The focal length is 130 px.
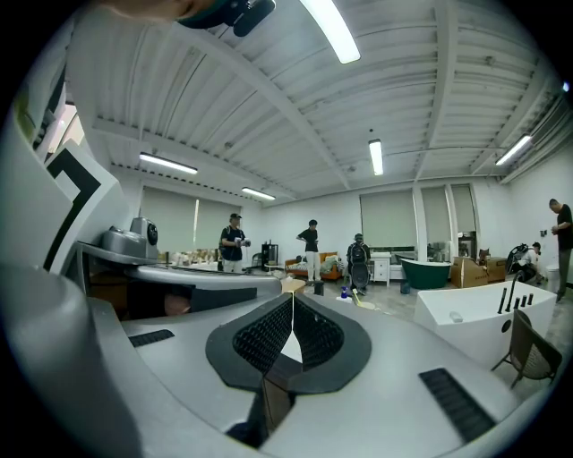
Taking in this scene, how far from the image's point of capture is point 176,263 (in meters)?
3.255

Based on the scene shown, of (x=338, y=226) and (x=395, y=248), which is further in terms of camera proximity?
(x=338, y=226)

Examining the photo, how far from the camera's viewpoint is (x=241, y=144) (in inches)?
84.93

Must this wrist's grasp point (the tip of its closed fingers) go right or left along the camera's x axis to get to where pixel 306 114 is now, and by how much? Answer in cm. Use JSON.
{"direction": "right", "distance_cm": 21.9}

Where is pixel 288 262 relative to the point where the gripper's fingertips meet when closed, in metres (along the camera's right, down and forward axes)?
(-0.080, 1.098, 4.235)

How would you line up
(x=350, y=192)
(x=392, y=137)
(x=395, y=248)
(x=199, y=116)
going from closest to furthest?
(x=199, y=116), (x=392, y=137), (x=395, y=248), (x=350, y=192)

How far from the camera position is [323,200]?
4363mm

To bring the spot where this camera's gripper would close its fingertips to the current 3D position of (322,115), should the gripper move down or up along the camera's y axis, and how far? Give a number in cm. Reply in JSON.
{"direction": "up", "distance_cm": 162.7}

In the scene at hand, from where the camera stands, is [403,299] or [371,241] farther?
[371,241]

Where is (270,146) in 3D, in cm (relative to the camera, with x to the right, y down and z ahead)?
(-37.9, -150.0, 225.3)

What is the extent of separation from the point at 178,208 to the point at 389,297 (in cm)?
598.9

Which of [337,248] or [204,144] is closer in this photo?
[204,144]

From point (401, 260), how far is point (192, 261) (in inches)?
228.15

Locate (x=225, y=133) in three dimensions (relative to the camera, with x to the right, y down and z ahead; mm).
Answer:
(-1096, -1557, 1840)

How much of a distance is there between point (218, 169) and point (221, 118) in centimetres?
139.6

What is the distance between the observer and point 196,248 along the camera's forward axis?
12.727 feet

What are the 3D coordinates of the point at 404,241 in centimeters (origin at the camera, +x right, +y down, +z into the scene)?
(304.4, 36.6, 301.7)

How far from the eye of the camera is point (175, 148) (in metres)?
1.805

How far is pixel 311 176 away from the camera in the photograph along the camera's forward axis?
3.448 meters

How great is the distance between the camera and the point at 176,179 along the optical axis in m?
3.216

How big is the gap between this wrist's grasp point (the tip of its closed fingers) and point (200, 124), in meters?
2.592

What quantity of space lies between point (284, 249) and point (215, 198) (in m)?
3.089

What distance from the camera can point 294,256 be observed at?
4.772m

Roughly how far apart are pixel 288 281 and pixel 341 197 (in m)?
3.091

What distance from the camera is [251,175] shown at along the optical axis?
10.469 ft

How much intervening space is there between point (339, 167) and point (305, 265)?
9.617 ft

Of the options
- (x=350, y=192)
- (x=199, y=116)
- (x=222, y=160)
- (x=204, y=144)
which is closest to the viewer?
(x=199, y=116)
